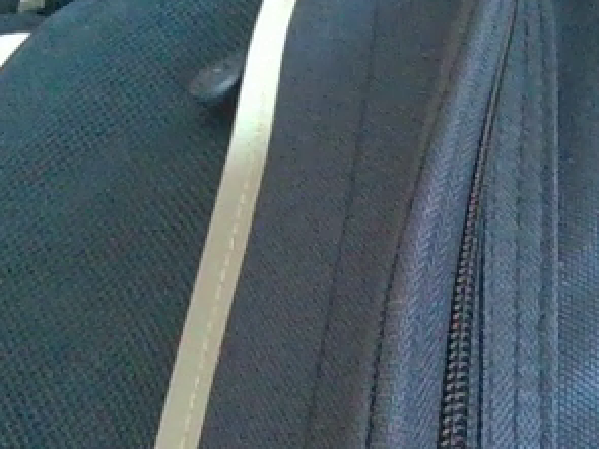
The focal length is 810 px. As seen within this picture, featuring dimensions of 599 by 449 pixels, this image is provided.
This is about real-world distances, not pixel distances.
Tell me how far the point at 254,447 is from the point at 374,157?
2.22 inches

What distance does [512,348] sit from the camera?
0.384ft

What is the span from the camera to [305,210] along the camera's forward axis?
0.492ft

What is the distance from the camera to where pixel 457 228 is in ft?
0.415

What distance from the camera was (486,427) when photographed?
109 millimetres

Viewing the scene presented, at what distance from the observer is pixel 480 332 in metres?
0.118

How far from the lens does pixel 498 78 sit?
145 millimetres

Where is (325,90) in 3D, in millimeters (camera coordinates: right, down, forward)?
(6, -27, 165)

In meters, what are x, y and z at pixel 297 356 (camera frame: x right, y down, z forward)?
(0.000, 0.022, 0.134)

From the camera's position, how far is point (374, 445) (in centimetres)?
10.3

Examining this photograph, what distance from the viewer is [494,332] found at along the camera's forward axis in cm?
11.7

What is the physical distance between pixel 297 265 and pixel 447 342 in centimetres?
3.7

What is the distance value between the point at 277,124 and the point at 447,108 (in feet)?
0.136

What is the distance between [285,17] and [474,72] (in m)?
0.055

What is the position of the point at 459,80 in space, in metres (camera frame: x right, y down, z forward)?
(0.028, -0.025, 0.139)

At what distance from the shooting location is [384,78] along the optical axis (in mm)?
160
